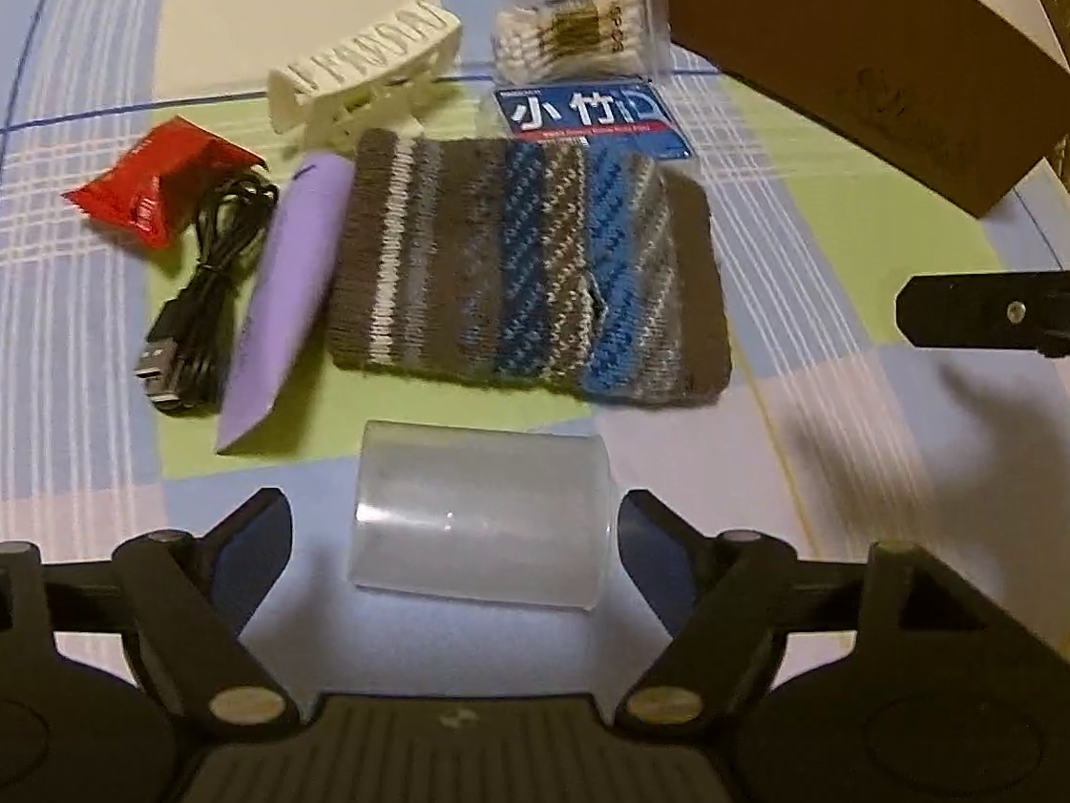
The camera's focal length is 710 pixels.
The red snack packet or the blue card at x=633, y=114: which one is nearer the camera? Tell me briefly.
Looks like the red snack packet.
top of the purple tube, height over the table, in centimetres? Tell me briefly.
It reaches 3.3 centimetres.
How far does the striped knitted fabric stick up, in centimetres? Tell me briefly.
It stands 4.3 centimetres high.
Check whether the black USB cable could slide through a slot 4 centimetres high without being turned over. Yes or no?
yes
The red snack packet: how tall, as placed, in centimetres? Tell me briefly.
It stands 2.7 centimetres high.
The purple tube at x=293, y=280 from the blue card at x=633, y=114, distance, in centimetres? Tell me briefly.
The distance is about 16.3 centimetres.
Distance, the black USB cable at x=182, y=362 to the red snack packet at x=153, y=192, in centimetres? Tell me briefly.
Approximately 6.7 centimetres.
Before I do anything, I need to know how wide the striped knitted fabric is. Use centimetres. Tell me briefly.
roughly 8.7 centimetres
